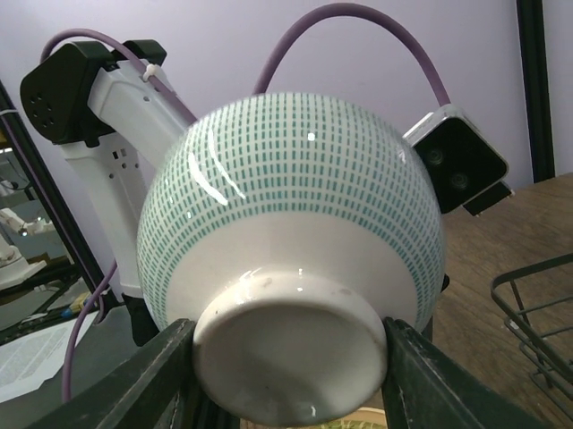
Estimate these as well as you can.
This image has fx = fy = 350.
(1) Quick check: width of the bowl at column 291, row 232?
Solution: Maybe 0.074 meters.
